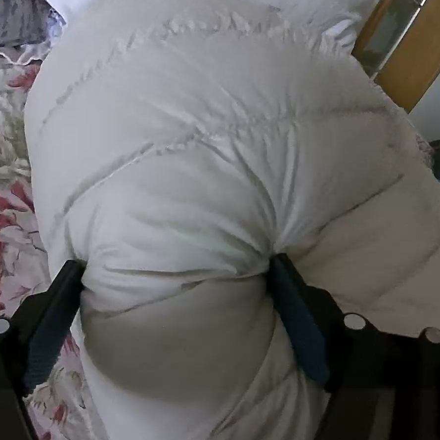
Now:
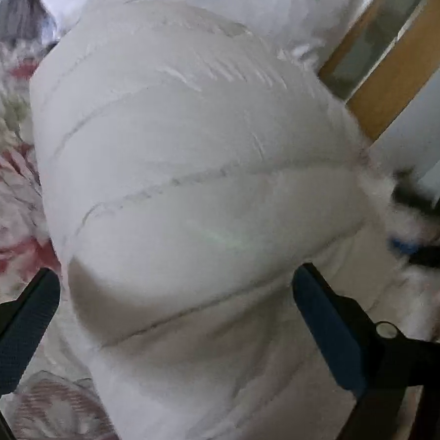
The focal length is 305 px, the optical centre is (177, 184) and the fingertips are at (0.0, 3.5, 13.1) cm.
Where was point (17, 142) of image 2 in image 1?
[28, 170]
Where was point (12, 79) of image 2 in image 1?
[17, 91]
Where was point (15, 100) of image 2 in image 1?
[21, 117]
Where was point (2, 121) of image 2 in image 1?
[8, 145]
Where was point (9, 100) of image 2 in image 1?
[15, 118]
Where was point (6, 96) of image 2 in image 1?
[11, 113]
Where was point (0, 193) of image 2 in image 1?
[14, 242]
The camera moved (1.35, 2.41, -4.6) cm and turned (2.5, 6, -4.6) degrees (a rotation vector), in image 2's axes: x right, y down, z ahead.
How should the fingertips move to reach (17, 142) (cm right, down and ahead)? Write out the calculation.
Same point in image 1: (28, 170)
Lens distortion: too large to triangulate
Estimated depth: about 21.3 cm
Right of the camera: about -12.5 cm
Down from the camera: about -3.3 cm
From the fingertips = (right, down, depth) - fingertips = (-12.5, -3.3, 21.3) - (0.0, 3.5, 13.1) = (-12.5, -6.8, 8.2) cm
Is that point where the fingertips would close? no
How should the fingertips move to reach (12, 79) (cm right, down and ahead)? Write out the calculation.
Same point in image 1: (17, 91)
Lens distortion: too large to triangulate
Estimated depth: about 25.1 cm
Right of the camera: about -16.0 cm
Down from the camera: about -10.1 cm
From the fingertips = (right, down, depth) - fingertips = (-16.0, -10.1, 25.1) - (0.0, 3.5, 13.1) = (-16.0, -13.6, 12.0) cm
Is that point where the fingertips would close? no
